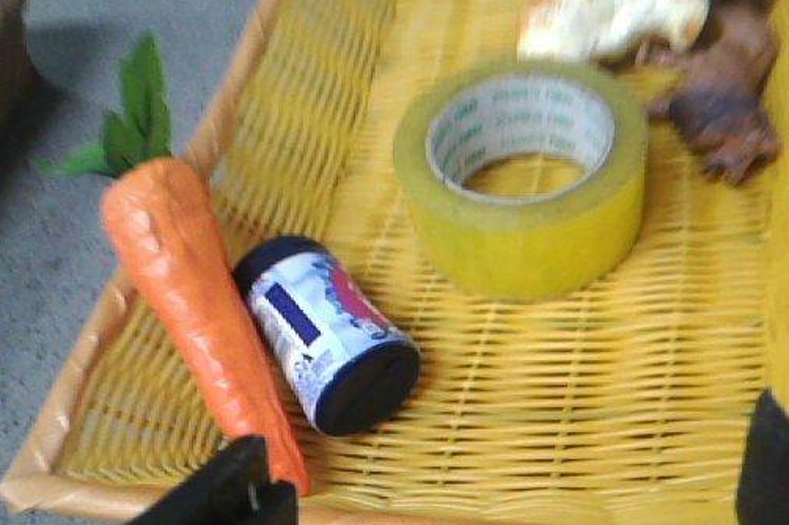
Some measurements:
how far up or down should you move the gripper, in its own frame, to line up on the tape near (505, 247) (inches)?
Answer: Down by 1.1 inches.
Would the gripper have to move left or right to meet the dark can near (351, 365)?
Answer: Left.
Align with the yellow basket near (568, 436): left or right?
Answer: Right.
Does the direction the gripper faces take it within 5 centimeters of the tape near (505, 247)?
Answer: Yes.
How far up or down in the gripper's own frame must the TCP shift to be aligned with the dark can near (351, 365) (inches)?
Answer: Down by 2.2 inches.
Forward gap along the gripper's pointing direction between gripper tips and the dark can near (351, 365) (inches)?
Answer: About 5.8 inches.
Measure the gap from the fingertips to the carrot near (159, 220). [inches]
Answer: About 8.6 inches.
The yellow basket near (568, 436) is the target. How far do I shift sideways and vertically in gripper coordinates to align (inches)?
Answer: Right by 0.9 inches, then down by 3.6 inches.
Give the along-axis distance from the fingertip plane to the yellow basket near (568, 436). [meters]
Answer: About 0.157 meters.
